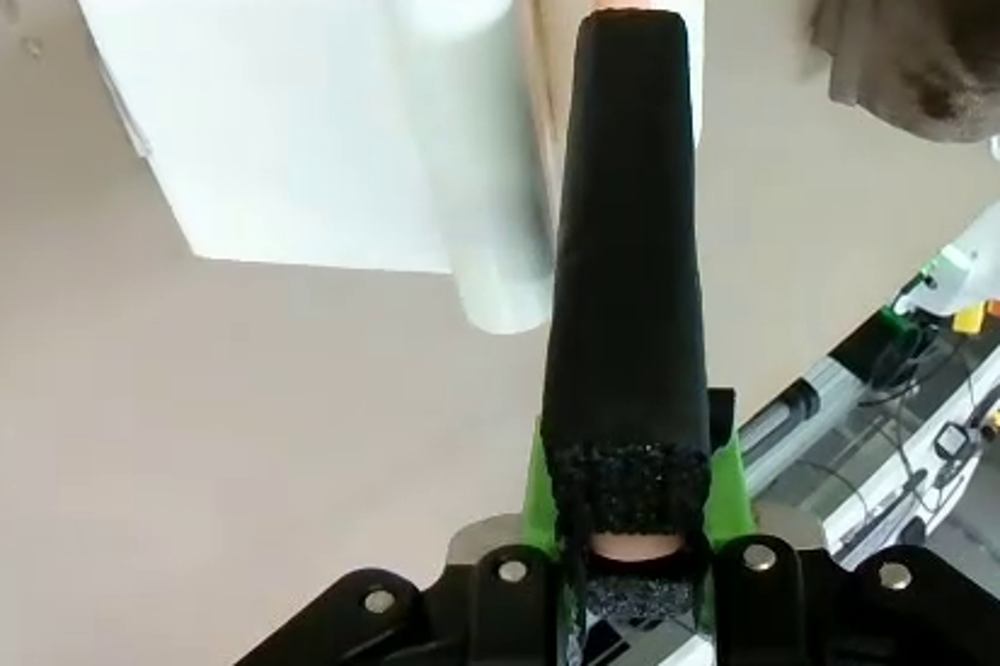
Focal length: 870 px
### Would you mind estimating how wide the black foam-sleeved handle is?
Around 1.8 cm

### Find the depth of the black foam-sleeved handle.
Around 10.6 cm

